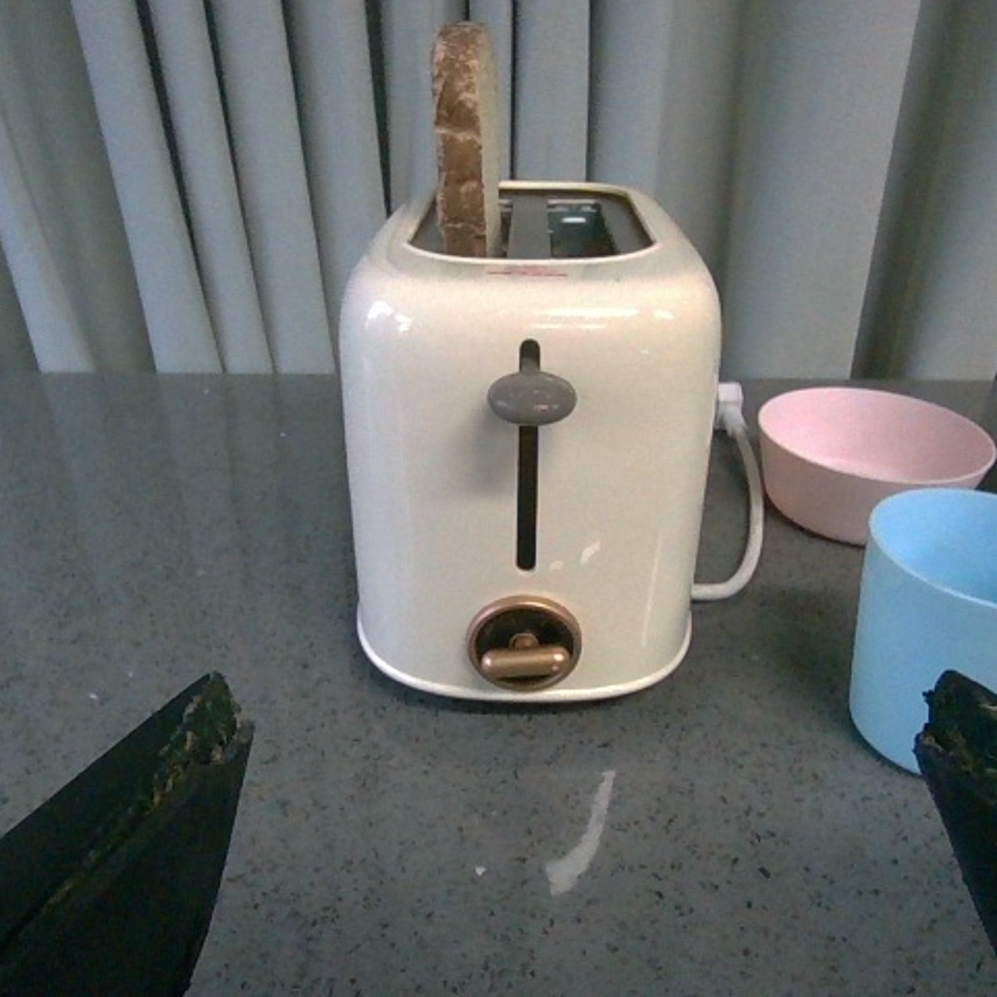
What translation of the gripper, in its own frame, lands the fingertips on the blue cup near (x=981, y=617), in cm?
Right: 13.4 centimetres; down: 7.8 centimetres; forward: 11.5 centimetres.
